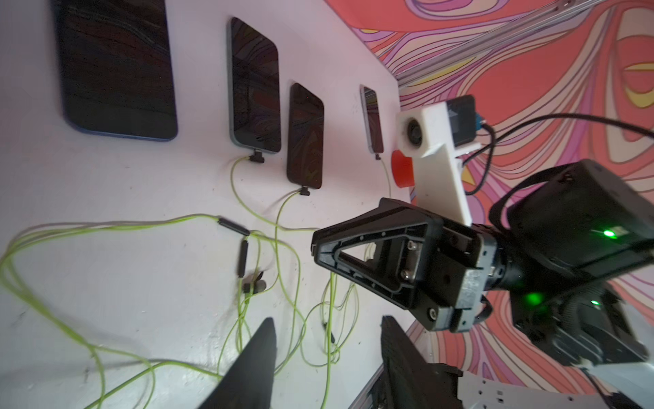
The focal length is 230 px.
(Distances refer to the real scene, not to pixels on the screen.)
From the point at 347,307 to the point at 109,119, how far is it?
15.20 inches

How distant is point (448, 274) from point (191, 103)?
0.271 metres

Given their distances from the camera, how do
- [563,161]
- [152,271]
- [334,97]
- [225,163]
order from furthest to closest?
[563,161], [334,97], [225,163], [152,271]

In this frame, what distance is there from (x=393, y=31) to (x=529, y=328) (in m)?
0.662

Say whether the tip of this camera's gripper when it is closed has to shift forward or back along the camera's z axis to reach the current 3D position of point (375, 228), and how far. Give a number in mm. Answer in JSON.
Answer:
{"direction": "forward", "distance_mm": 67}

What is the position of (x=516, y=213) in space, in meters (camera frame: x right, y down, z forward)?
(0.158, 0.010, 0.192)

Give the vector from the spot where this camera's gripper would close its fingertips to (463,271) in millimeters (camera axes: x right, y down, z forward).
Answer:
(86, -8, 50)

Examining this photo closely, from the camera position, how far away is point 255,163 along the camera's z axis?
0.285 m

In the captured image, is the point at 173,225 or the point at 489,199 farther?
the point at 489,199

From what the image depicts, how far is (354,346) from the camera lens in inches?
16.10

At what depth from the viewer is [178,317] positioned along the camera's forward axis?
0.664ft

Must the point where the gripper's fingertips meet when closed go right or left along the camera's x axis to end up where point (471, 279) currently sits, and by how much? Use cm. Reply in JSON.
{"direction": "right", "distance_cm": 9.1}

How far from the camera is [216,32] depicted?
10.29 inches

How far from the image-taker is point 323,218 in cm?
37.6

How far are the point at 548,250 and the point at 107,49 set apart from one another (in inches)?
14.57

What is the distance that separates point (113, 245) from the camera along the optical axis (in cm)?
17.4

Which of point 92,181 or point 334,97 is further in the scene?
point 334,97

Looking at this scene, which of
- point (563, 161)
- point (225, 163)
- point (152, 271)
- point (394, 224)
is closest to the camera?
point (394, 224)

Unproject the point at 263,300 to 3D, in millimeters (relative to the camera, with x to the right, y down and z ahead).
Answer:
(-77, 111, 272)

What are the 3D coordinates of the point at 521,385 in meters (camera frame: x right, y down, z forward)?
(0.515, 0.460, 0.608)

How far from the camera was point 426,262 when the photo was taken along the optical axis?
0.540 ft

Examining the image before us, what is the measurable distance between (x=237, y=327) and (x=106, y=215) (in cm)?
15.4

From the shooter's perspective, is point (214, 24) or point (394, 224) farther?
point (214, 24)

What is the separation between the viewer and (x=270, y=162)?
30.3 cm

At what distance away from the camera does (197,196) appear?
0.742 feet

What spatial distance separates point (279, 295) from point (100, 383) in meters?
0.164

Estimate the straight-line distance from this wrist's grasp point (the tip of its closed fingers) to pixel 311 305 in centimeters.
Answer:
25.8
